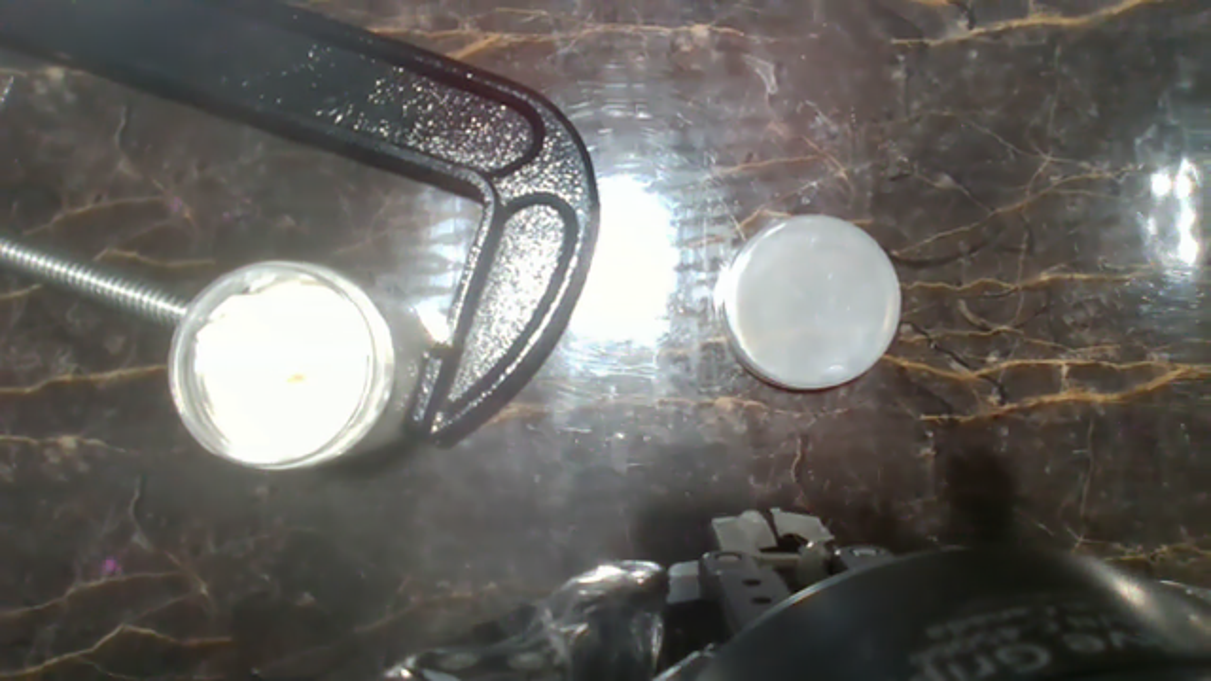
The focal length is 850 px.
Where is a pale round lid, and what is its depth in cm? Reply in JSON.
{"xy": [808, 284], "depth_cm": 31.4}
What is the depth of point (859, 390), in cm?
32.8
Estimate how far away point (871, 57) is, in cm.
33.4
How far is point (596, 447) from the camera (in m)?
0.329
